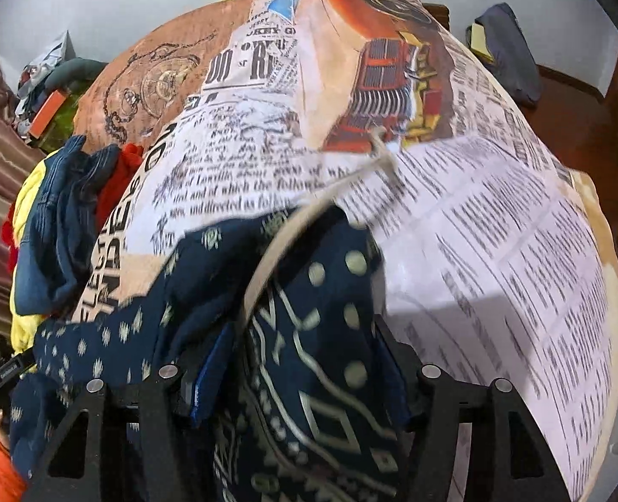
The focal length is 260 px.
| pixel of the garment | <201, 280> |
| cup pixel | Not in this picture. |
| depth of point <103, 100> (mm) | 332 |
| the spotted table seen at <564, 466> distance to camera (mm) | Spotted table not visible. |
